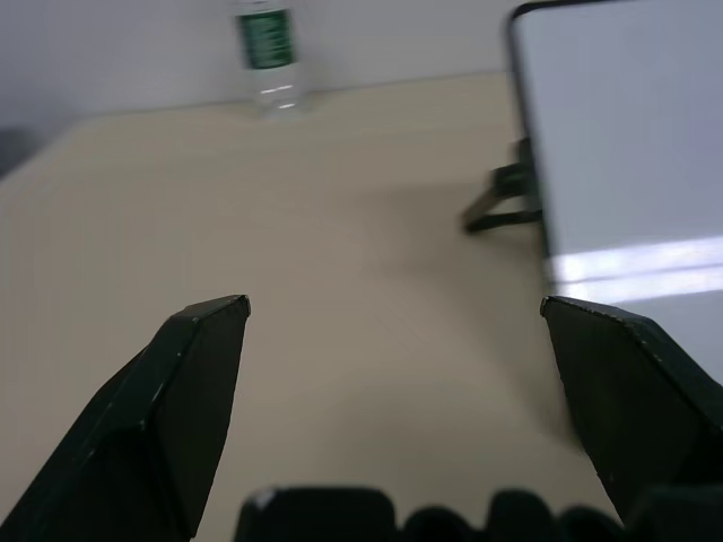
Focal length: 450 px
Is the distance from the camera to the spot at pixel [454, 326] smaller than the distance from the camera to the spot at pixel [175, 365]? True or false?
false
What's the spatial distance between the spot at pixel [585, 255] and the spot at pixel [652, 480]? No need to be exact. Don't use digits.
one hundred twenty-six millimetres
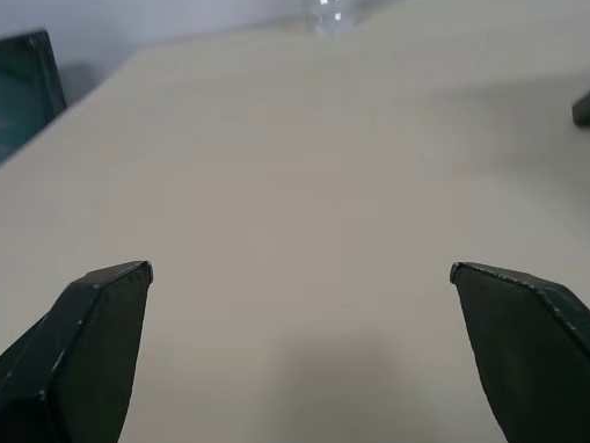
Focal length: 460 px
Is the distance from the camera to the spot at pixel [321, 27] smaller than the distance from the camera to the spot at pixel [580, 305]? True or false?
false
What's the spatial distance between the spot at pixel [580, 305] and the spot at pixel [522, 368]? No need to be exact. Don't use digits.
fourteen millimetres
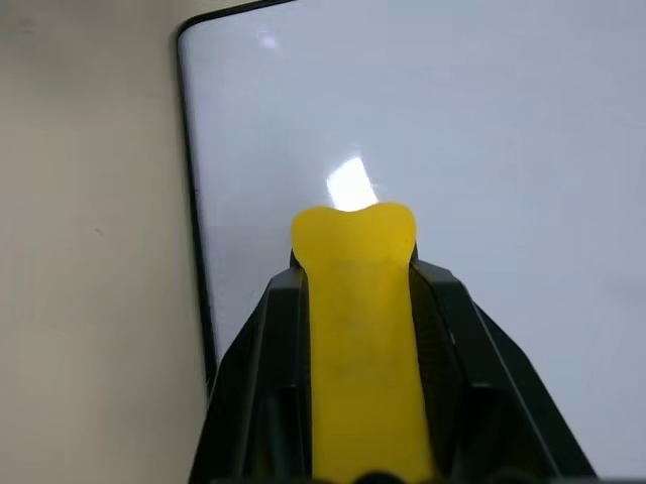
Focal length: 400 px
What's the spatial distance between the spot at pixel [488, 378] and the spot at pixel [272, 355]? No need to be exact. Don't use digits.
thirty-four millimetres
